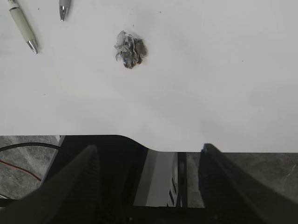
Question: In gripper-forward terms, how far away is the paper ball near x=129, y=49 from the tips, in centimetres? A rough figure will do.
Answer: 15 centimetres ahead.

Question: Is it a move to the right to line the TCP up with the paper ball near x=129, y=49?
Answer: No.

